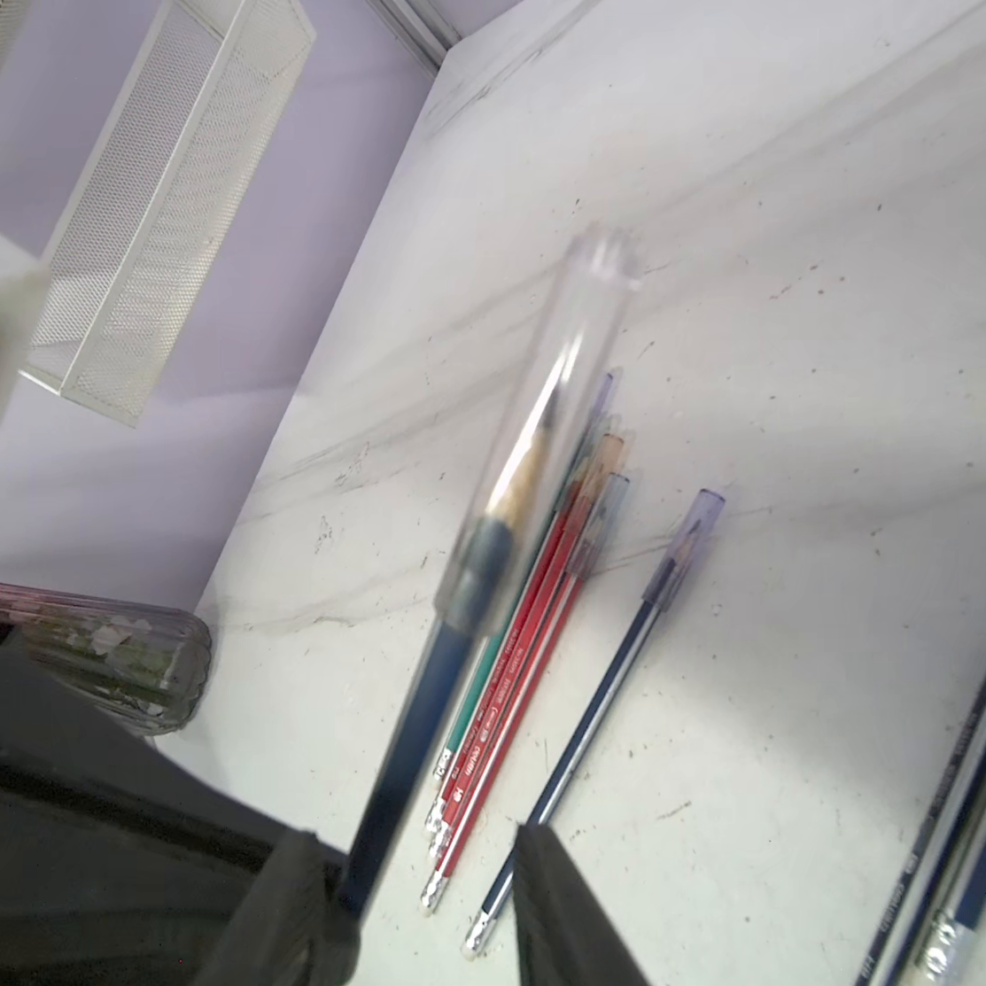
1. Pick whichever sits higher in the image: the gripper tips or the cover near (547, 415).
the cover near (547, 415)
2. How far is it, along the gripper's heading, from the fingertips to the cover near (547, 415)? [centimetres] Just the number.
0.7
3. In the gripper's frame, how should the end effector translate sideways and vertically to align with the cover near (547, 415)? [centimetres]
right: 1.6, then up: 6.6
